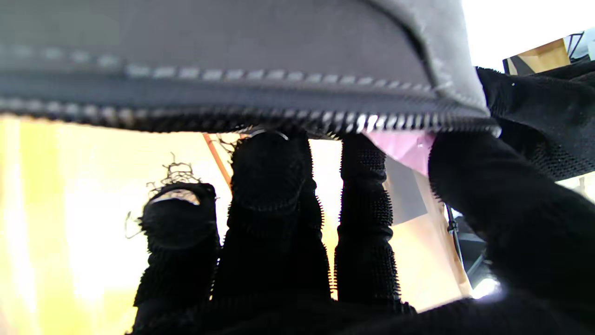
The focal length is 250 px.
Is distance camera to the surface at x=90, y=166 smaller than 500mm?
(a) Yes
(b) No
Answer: (a) Yes
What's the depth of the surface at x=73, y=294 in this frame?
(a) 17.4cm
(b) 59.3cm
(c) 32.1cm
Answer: (c) 32.1cm
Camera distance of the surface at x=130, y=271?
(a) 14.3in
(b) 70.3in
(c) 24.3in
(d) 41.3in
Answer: (a) 14.3in
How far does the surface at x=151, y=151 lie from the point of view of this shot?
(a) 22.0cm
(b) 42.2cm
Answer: (b) 42.2cm
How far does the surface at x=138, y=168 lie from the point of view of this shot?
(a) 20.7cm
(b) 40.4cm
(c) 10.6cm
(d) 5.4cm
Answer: (b) 40.4cm
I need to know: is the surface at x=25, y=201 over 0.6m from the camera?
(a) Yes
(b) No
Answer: (b) No
